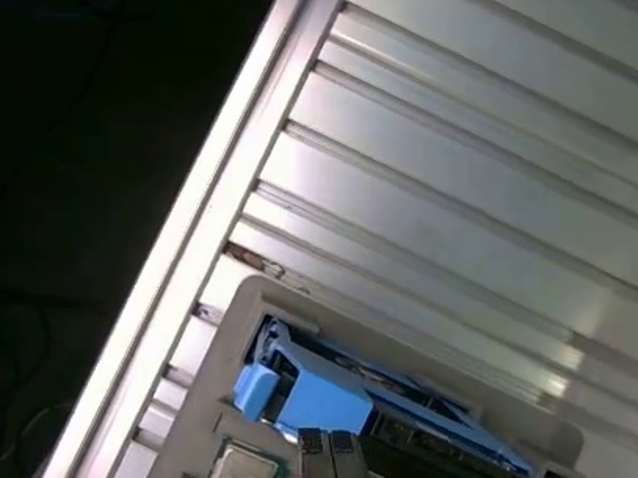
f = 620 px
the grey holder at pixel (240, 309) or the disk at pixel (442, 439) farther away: The grey holder
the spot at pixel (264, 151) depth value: 14.2 in
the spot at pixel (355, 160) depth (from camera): 14.4 in
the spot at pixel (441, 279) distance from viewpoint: 14.5 in
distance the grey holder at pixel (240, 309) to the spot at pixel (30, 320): 37.3 in
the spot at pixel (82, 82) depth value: 45.4 in
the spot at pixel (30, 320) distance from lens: 45.1 in
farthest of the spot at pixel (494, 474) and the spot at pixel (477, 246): The spot at pixel (477, 246)
